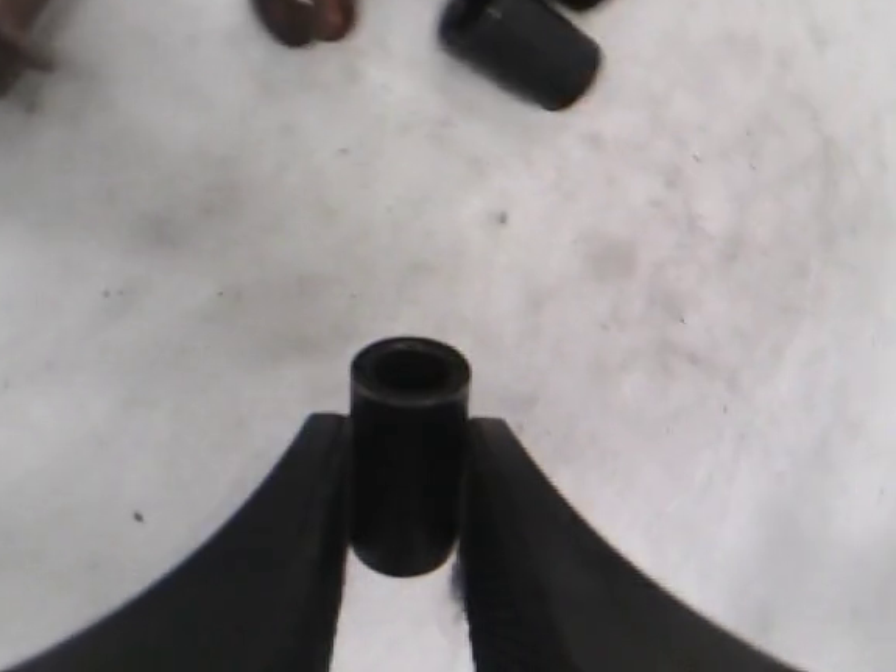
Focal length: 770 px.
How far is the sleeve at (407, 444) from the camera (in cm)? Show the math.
True size ~ 3.6 cm
Endpoints: (404, 576), (411, 338)
Size in pixels = sqrt((411 - 404)**2 + (576 - 338)**2) = 238 px
Distance from the camera = focal length * true size / size in pixels = 770 * 3.6 / 238 = 11.6 cm
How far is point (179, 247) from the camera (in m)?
0.14
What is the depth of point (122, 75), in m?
0.12
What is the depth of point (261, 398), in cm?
15.0
